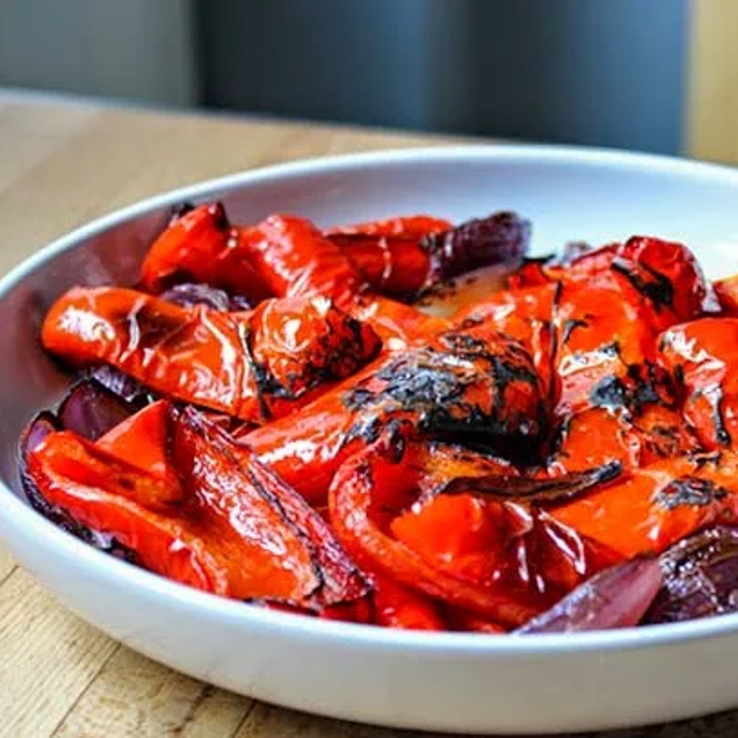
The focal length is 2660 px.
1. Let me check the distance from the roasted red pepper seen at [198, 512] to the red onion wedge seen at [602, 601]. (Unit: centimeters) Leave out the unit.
10.5
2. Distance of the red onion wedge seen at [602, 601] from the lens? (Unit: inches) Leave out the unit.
22.3
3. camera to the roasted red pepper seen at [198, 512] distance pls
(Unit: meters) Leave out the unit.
0.617
